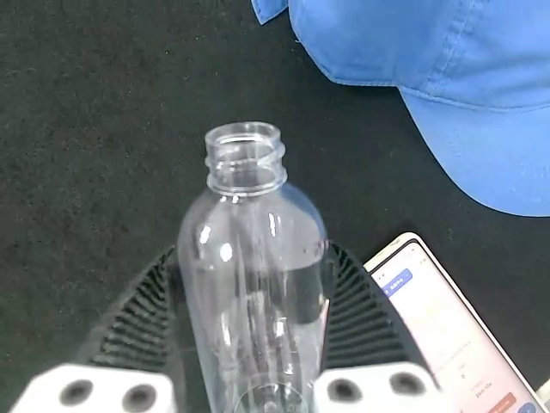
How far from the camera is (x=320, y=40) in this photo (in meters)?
0.206

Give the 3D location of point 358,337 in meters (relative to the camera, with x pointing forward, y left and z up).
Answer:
(0.093, -0.021, -0.033)

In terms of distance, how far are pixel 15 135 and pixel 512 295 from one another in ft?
1.021

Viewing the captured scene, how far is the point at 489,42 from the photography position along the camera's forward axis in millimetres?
173

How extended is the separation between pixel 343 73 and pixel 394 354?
0.161 meters

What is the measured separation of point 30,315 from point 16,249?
3.8 centimetres

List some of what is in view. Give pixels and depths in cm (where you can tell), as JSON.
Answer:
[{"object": "uncapped clear bottle", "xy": [250, 259]}, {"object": "blue cap", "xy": [430, 77], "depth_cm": 20.0}, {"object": "phone", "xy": [447, 327], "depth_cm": 23.7}]

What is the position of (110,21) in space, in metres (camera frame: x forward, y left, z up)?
(0.225, 0.092, 0.103)

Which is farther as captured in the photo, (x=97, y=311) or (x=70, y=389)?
(x=97, y=311)

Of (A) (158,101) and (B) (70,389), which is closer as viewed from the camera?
(B) (70,389)

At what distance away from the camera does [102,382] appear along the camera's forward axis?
78 mm

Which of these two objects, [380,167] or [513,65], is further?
[380,167]

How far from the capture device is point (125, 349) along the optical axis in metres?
0.089

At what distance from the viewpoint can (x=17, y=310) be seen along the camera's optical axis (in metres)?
0.218

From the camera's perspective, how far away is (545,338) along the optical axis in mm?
248

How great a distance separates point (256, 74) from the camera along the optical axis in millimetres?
232

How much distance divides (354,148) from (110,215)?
0.489 ft

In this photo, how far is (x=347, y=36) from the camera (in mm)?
194
